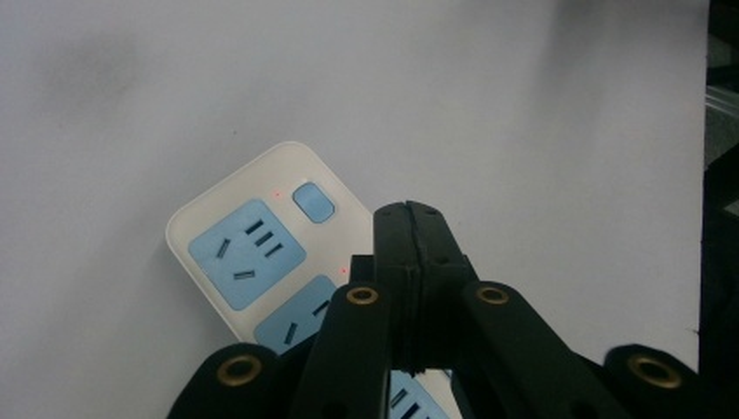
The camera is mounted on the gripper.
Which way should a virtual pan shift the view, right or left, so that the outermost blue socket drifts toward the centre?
left
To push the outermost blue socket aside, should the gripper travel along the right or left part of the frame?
left
